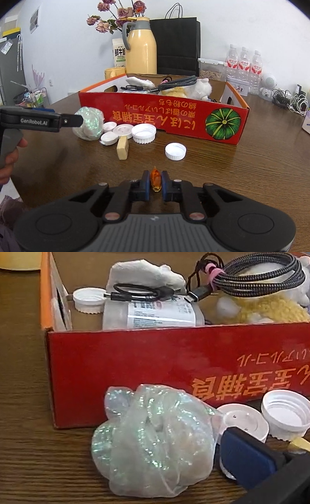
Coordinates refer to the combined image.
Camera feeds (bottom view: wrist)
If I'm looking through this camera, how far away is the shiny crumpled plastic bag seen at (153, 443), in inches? The depth of the shiny crumpled plastic bag seen at (153, 443) is 6.3 inches.
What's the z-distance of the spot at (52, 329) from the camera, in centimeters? From the lens, the spot at (52, 329) is about 18.6 centimeters away.
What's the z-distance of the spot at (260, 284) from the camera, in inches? From the lens, the spot at (260, 284) is about 11.2 inches away.
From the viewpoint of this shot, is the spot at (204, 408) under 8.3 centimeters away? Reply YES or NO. NO
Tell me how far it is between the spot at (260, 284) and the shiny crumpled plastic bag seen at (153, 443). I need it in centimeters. The direct distance between the spot at (260, 284) and the shiny crumpled plastic bag seen at (153, 443) works out to 18.8 centimeters.
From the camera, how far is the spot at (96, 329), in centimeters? From the lens, the spot at (96, 329) is about 34.3 centimeters away.
